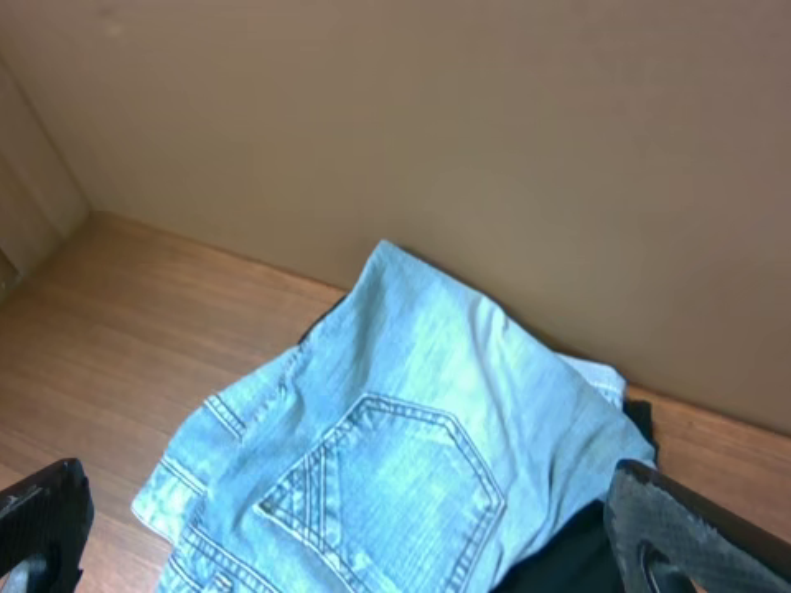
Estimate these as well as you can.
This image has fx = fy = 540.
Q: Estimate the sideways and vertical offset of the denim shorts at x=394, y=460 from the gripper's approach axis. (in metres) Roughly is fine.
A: right by 0.03m and down by 0.18m
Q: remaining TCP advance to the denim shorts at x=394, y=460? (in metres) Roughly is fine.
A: around 0.20m
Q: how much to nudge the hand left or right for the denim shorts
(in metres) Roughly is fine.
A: right by 0.03m
